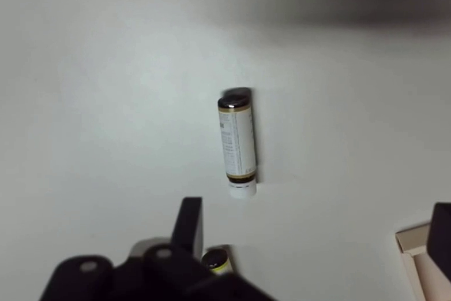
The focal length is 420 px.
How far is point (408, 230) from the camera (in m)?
0.35
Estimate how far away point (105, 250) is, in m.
0.40
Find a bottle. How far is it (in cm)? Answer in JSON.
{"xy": [235, 101], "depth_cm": 30.8}
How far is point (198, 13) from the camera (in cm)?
30.0
